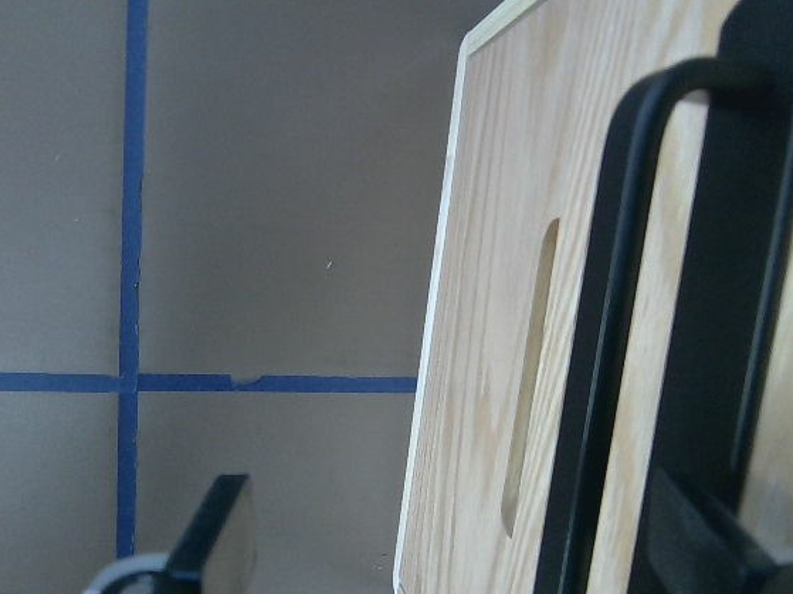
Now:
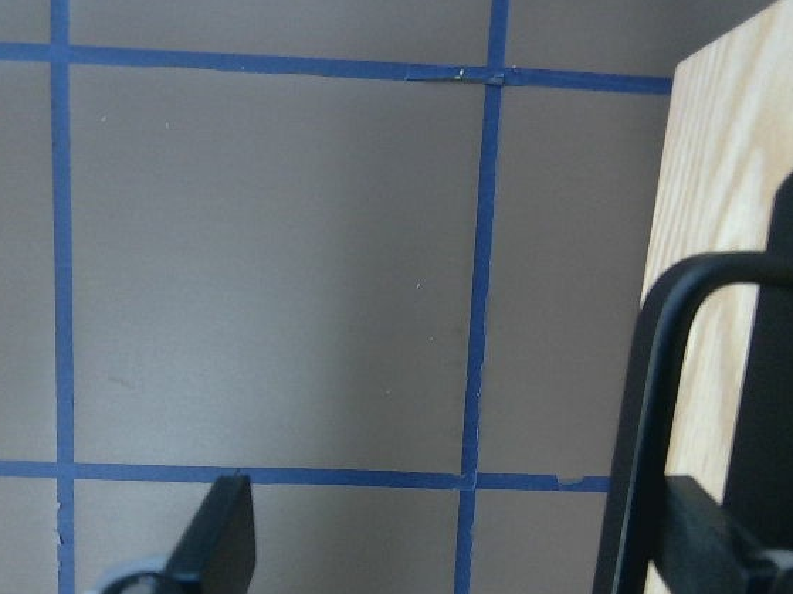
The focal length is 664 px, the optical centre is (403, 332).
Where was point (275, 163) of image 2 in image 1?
out of view
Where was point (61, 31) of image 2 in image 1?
out of view
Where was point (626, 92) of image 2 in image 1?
out of view
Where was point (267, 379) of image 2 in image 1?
out of view
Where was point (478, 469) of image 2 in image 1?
[139, 370]
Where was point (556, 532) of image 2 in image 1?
[233, 438]
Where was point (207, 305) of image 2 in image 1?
out of view
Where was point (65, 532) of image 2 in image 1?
out of view
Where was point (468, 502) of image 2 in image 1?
[130, 407]
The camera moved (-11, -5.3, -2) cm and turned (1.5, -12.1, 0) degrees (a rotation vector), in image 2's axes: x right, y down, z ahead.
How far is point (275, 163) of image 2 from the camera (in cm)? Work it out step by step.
Same point in image 1: out of view, so can't triangulate
Estimated depth: about 37.7 cm
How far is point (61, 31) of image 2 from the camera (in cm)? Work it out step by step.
Same point in image 1: out of view, so can't triangulate
Estimated depth: about 36.5 cm
